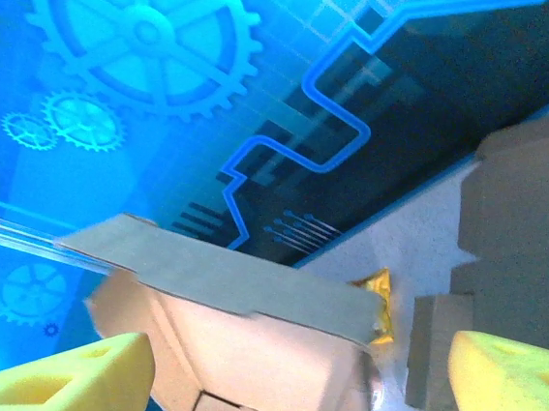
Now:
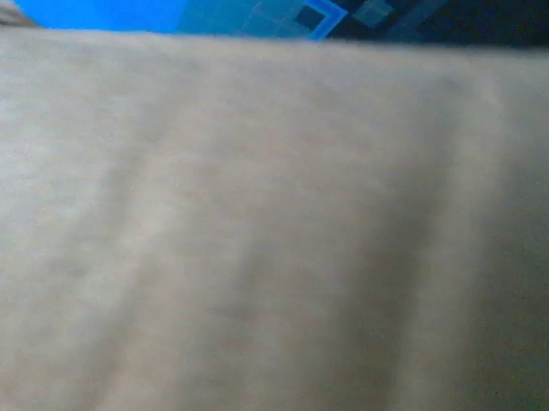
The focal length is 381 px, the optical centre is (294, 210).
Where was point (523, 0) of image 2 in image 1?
[353, 178]
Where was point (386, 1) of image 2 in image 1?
[270, 173]
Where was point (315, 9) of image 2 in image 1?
[227, 174]
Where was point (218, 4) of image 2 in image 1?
[167, 167]
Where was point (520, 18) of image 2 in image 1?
[356, 188]
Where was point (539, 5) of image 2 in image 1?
[364, 182]
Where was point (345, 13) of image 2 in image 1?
[245, 177]
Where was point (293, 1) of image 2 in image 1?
[213, 169]
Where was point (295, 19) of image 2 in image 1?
[216, 178]
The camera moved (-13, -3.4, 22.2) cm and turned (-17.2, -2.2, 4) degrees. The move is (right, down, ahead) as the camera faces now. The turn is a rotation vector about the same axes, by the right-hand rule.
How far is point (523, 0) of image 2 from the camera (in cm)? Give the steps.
In image 1: (353, 178)
Lens distortion: small
With the camera's turn undone = (353, 178) rotated by (17.2, 2.2, -4) degrees = (366, 50)
Parallax in x = 366 - 523 = -157 px
Pixels from centre = 366 - 294 = 72 px
Depth = (focal length * move right - pixels from centre * move ahead) / parallax = (381 * (-13) - 72 * 22.2) / (-157) = (-4953 - 1598.4) / (-157) = -6551.4 / (-157) = 41.7 cm
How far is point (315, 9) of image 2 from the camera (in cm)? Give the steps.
In image 1: (227, 174)
Lens distortion: small
With the camera's turn undone = (227, 174) rotated by (17.2, 2.2, -4) degrees = (231, 57)
Parallax in x = 231 - 315 = -84 px
Pixels from centre = 231 - 294 = -63 px
Depth = (focal length * move right - pixels from centre * move ahead) / parallax = (381 * (-13) - (-63) * 22.2) / (-84) = (-4953 - (-1398.6)) / (-84) = -3554.4 / (-84) = 42.3 cm
